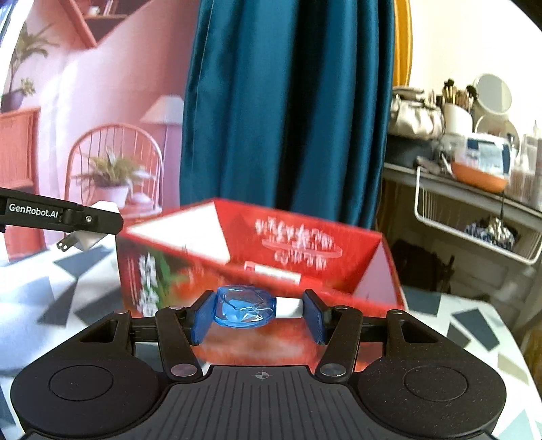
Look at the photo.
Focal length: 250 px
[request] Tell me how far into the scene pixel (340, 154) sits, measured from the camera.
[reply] It's 0.477 m away.
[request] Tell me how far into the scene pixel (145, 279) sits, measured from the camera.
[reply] It's 0.252 m away.
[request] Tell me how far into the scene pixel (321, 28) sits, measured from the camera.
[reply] It's 0.396 m away.
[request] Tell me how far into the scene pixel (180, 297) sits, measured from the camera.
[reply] It's 0.236 m away.
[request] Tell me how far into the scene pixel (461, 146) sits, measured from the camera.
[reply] It's 0.550 m away.
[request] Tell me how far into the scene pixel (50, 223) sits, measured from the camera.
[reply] It's 0.109 m away.
